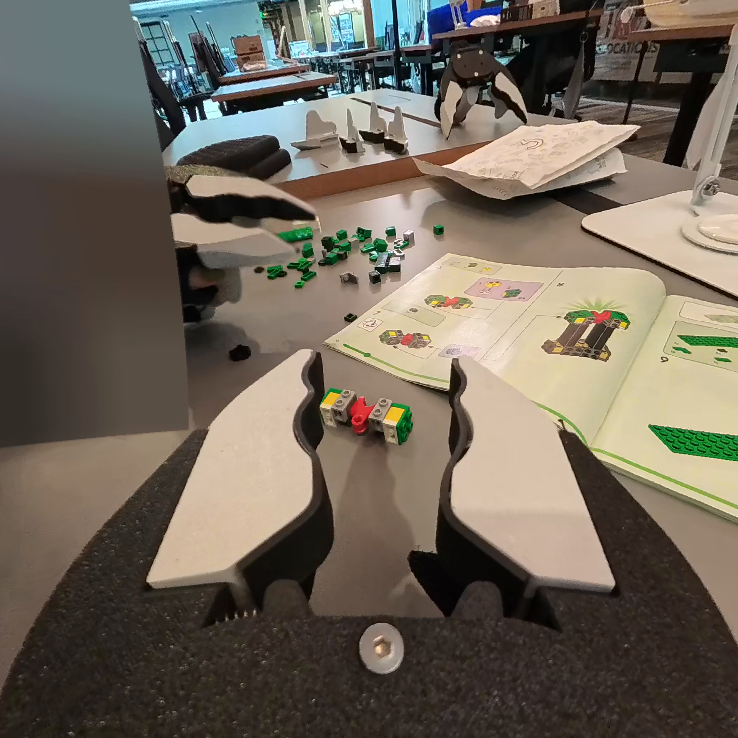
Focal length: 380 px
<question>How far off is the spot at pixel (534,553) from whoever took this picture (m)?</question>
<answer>0.062</answer>
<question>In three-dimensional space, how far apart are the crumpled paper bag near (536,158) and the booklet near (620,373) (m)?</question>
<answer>0.330</answer>
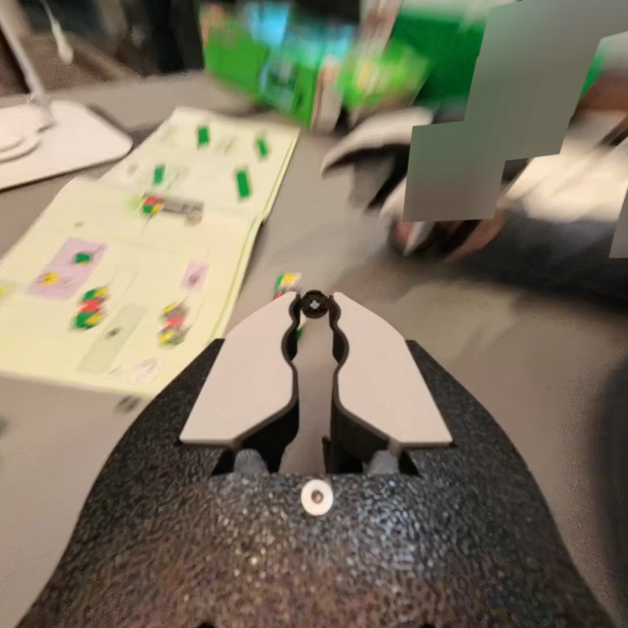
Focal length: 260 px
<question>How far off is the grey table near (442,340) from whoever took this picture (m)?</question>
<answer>0.225</answer>
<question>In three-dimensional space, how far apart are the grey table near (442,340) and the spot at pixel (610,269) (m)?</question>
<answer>0.178</answer>
